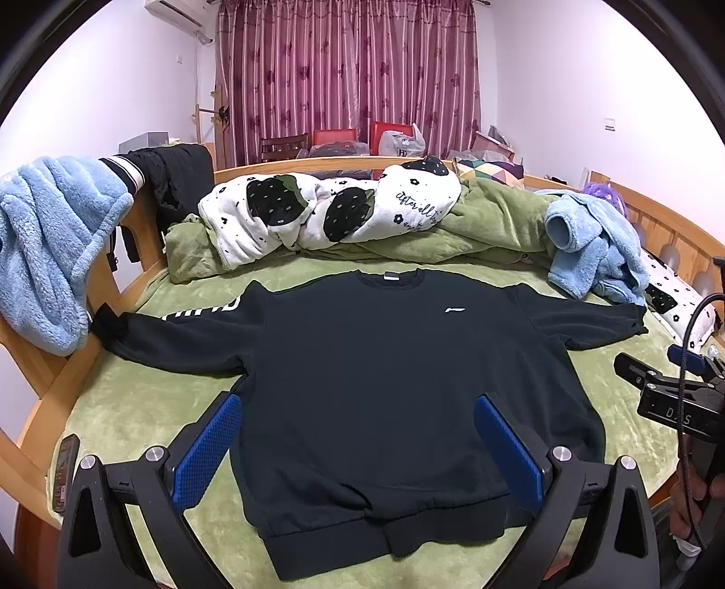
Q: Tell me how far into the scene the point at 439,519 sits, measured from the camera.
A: 21.4 centimetres.
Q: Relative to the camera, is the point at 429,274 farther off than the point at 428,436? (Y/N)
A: Y.
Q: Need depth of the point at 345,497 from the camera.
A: 24.1 centimetres.
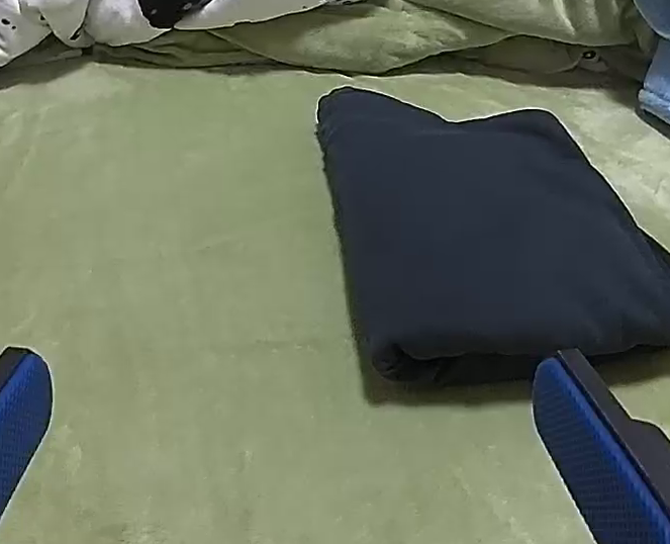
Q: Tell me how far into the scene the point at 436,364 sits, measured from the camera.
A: 39.0 centimetres.
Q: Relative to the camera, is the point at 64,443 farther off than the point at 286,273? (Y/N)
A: N.
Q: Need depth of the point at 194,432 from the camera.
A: 36.7 centimetres.
